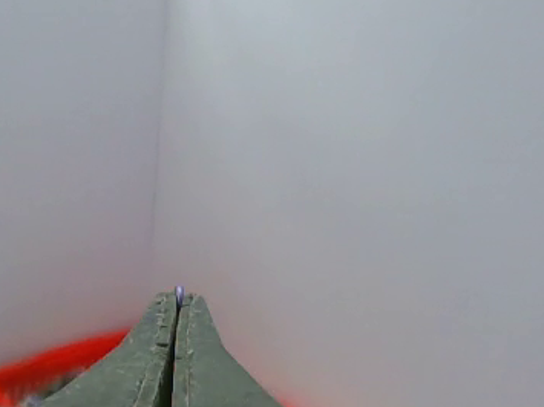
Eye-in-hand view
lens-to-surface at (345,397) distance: 30 in.
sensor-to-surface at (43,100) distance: 32 in.
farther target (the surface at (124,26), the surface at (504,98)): The surface at (124,26).
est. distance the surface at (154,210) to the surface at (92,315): 8 in.
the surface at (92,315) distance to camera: 37 in.
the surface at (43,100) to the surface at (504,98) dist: 22 in.
